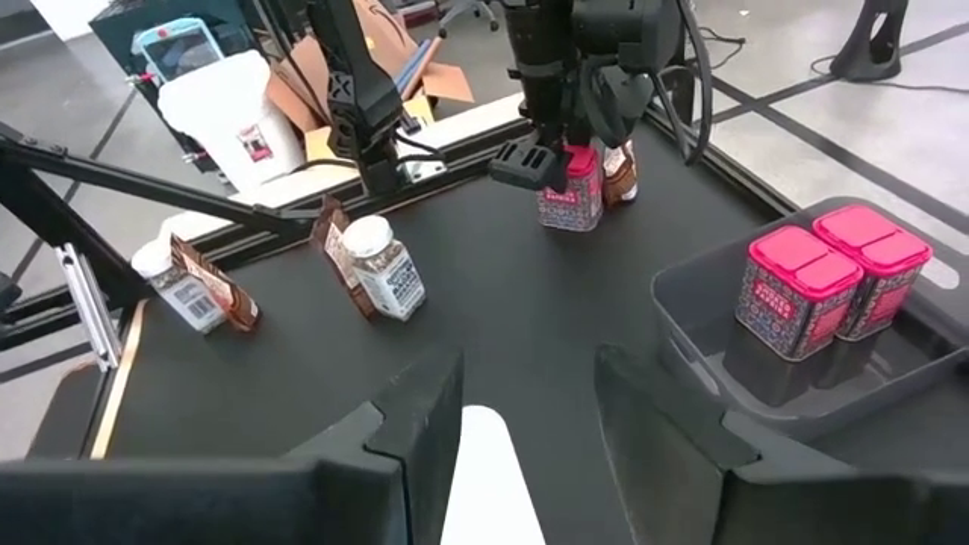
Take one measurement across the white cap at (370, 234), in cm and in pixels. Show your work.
Physical size ≈ 4.4 cm
Endpoints: (346, 247), (389, 225)
Size in the image = √((389 − 346)² + (247 − 225)²) = 48 px
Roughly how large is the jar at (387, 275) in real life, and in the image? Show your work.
Physical size ≈ 11.0 cm
Endpoints: (360, 220), (408, 316)
Size in the image = √((408 − 360)² + (316 − 220)²) = 107 px
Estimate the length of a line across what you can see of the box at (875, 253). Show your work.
Physical size ≈ 9.2 cm
Endpoints: (865, 207), (891, 321)
Size in the image = √((891 − 865)² + (321 − 207)²) = 117 px
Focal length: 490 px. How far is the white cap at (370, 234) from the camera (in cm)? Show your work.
Depth = focal length × physical size / size in the image = 490 × 4.4 / 48 = 44.9 cm
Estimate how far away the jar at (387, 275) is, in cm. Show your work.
Depth = focal length × physical size / size in the image = 490 × 11.0 / 107 = 50.4 cm
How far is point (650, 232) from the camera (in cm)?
52.6
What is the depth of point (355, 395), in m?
0.46
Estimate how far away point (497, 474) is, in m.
0.30
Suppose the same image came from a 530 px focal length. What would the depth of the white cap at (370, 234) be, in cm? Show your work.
Depth = focal length × physical size / size in the image = 530 × 4.4 / 48 = 48.6 cm
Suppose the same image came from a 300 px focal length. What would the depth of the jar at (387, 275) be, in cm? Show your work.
Depth = focal length × physical size / size in the image = 300 × 11.0 / 107 = 30.8 cm
